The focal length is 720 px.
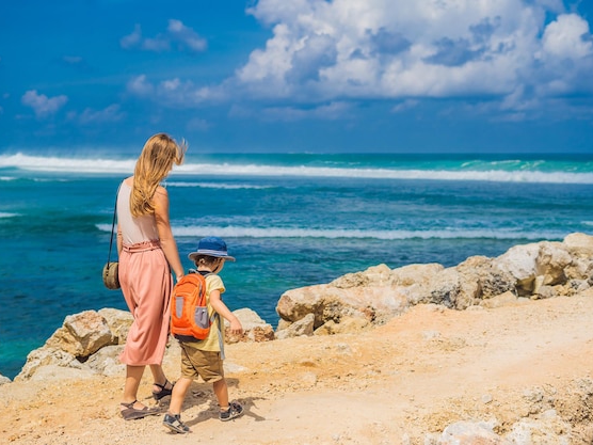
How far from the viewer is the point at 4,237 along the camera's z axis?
68.6ft

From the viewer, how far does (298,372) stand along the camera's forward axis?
20.6 feet

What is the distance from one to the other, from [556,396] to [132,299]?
337cm

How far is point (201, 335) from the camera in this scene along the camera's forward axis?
4860mm

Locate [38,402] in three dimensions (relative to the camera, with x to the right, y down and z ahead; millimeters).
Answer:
(-2082, 1457, 5796)

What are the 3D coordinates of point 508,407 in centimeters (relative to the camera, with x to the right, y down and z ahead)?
(160, 140, 547)

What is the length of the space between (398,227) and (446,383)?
17.4 metres

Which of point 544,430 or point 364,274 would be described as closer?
point 544,430

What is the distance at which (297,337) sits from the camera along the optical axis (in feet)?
26.1

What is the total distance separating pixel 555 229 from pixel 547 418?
19.4 meters

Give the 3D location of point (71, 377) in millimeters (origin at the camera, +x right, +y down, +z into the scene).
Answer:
(-2066, 1423, 6601)

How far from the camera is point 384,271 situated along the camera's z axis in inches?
458

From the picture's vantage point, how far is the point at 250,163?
73761mm

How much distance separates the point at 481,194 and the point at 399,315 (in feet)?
97.5

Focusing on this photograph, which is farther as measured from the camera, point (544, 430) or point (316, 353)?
point (316, 353)

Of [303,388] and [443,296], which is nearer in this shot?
[303,388]

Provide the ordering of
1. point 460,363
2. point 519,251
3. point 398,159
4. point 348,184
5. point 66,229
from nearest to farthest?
point 460,363, point 519,251, point 66,229, point 348,184, point 398,159

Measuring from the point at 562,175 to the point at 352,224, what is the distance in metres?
30.4

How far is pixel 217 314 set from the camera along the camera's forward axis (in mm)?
4998

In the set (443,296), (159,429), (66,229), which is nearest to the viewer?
(159,429)

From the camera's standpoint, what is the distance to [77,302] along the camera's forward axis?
12479 millimetres

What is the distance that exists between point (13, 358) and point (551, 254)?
25.9 ft

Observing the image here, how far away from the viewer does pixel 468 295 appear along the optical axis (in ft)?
31.6
